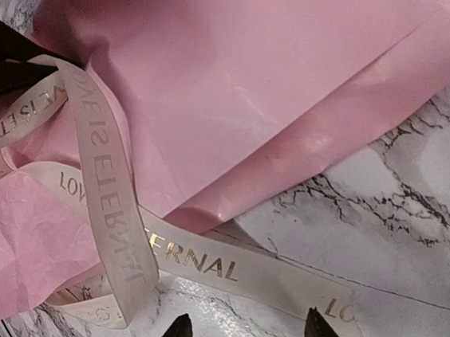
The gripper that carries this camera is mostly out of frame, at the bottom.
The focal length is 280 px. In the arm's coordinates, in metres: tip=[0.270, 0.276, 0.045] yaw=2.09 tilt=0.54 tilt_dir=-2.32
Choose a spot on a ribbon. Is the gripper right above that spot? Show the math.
Ribbon: pixel (236, 275)
Where the gripper would land: (259, 298)
Gap right in the picture ≈ -0.012 m
Gap up in the picture ≈ 0.011 m
Picture right, in the arm's axes = (cos(yaw), sin(yaw)) = (cos(2.09), sin(2.09)) = (-0.496, 0.868)
Picture up, in the arm's axes = (-sin(yaw), cos(yaw)) = (-0.868, -0.496)
Move = gap right · picture right + gap up · picture up = -0.012 · (-0.496, 0.868) + 0.011 · (-0.868, -0.496) = (-0.004, -0.016) m
Target = tip + move = (0.270, 0.276) + (-0.004, -0.016) = (0.266, 0.260) m
Length of the move = √((-0.004)² + (-0.016)²) = 0.016 m
Lined up (within 0.02 m)? 0.016 < 0.02, so yes
